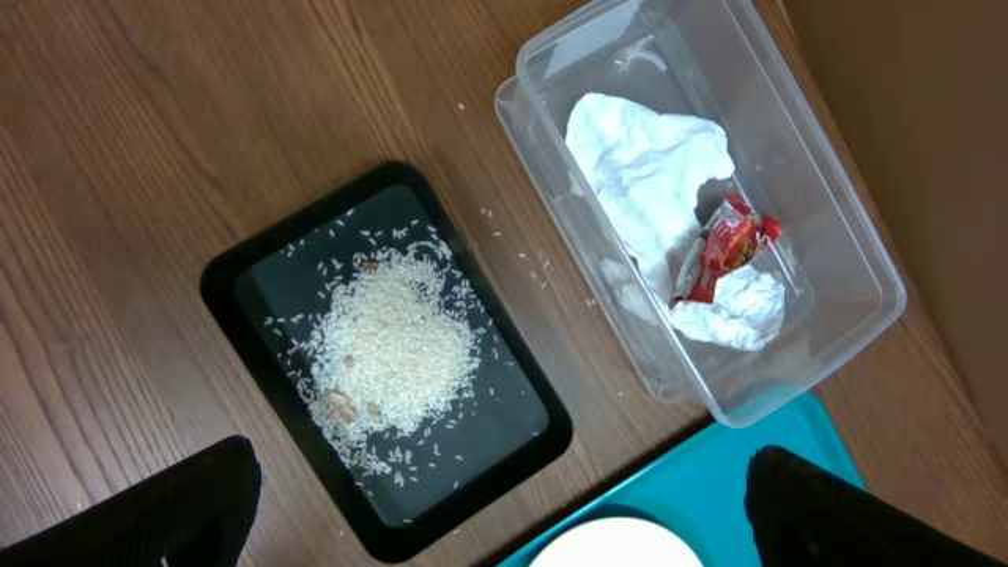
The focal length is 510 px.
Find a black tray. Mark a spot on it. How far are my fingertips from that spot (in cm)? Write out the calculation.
Where the fingertips would meet: at (501, 466), depth ≈ 9.5 cm
Black tray: at (263, 277), depth ≈ 41.0 cm
Forward = object depth - fingertip depth = 41.0 - 9.5 = 31.5 cm
Right of the fingertips ≈ -19.4 cm
Down from the fingertips ≈ -4.0 cm
Distance = √(forward² + right² + down²) = √(31.5² + (-19.4)² + (-4.0)²) = 37.2 cm
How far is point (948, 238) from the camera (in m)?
0.46
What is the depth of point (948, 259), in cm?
47.1
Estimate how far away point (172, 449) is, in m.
0.40
